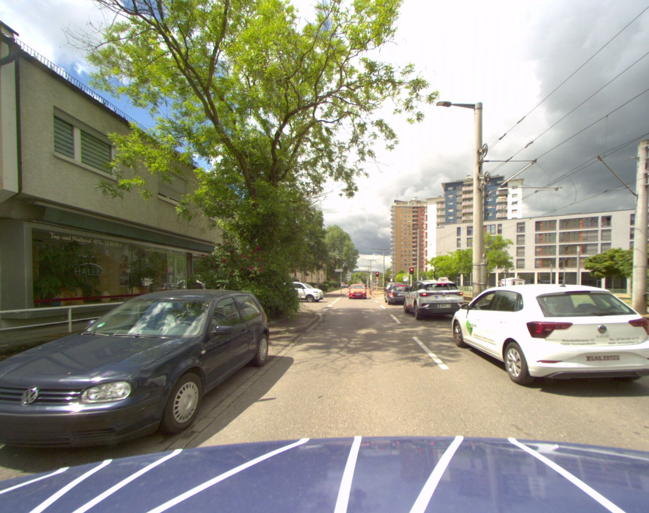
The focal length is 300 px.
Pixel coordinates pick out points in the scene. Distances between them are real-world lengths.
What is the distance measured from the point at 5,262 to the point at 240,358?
23.1ft

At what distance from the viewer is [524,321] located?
386 cm

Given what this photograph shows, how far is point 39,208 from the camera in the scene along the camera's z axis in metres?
8.28

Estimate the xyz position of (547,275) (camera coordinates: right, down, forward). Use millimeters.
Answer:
(54261, 4582, 66718)

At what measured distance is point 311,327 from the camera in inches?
438

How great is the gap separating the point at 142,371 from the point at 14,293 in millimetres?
7182

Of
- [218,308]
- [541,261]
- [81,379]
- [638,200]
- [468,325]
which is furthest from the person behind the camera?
[541,261]

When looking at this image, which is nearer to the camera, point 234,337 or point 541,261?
point 234,337

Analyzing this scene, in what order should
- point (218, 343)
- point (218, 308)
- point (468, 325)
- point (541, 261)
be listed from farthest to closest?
1. point (541, 261)
2. point (468, 325)
3. point (218, 308)
4. point (218, 343)

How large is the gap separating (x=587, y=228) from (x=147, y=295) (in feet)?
255

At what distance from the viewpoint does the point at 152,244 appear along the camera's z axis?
12.1 m

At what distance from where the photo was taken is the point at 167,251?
1309 cm

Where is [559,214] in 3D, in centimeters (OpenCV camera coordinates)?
(5151, -920, 6114)

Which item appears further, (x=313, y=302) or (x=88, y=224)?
(x=313, y=302)

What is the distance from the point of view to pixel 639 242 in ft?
40.0

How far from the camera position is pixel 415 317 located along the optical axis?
43.7 ft

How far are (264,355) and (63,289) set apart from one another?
6.98 meters

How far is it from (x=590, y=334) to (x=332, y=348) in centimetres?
549

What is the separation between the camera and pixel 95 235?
9810 millimetres

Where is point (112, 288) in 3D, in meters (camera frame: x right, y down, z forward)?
(-7.18, 1.18, 11.17)

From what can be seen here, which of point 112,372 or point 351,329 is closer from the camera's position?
point 112,372

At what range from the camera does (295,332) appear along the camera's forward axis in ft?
31.6

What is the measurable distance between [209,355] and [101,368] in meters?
1.14
